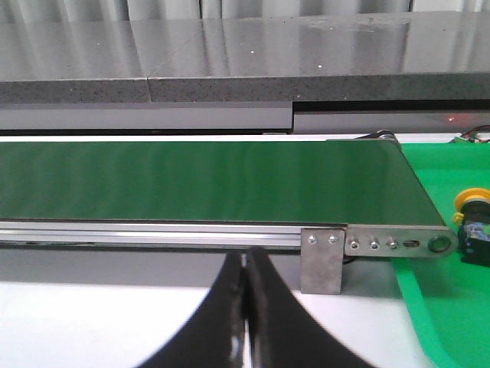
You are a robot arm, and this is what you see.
To fit around the metal bracket at (x=321, y=261), the fingers should spread 33 mm.
Measured in 3D, the distance from the button at (x=473, y=223) to the green tray at (x=436, y=306) is 91 mm.
